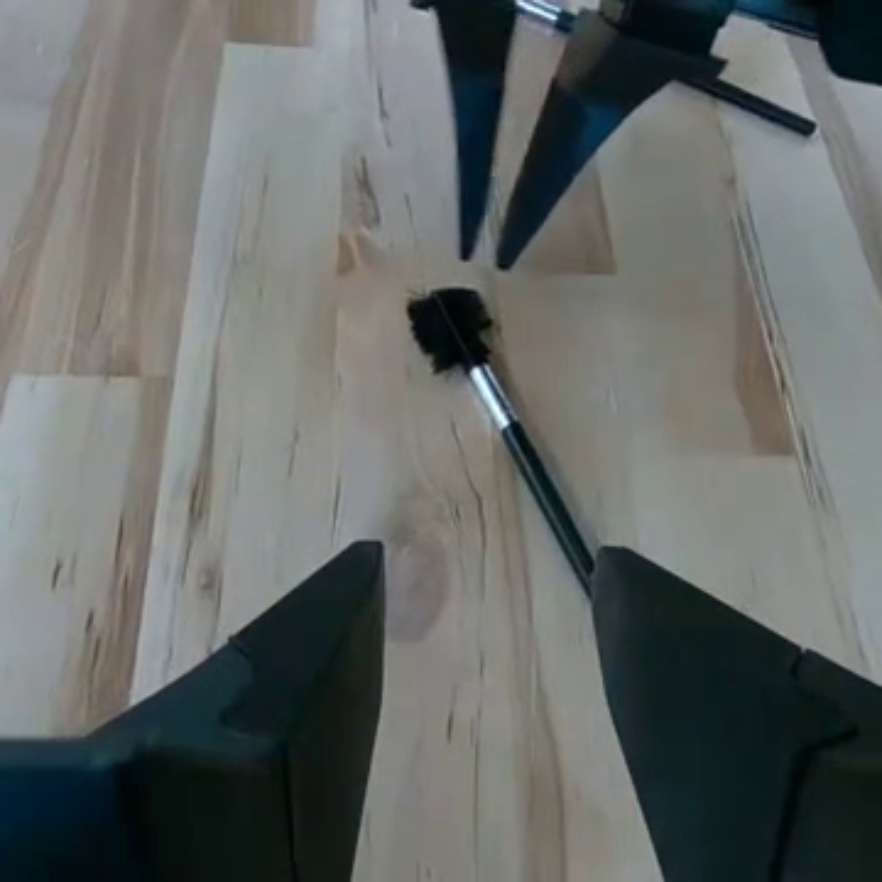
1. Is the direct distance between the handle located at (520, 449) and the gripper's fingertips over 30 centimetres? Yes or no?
no
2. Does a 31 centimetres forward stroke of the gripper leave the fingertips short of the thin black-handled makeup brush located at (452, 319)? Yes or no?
no
